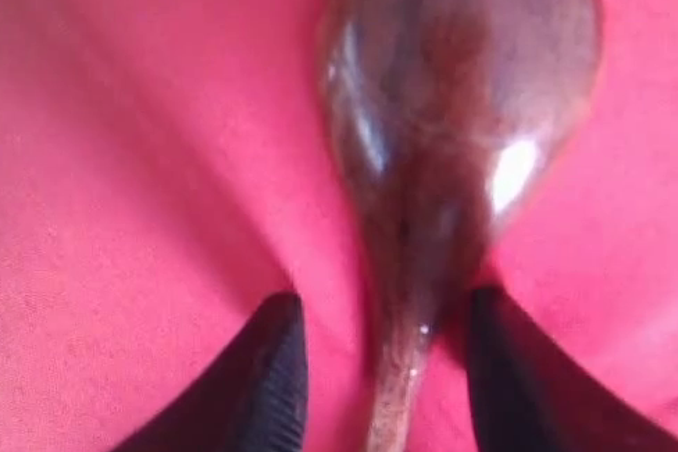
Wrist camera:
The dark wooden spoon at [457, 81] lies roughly 0.052 metres from the fingertips.
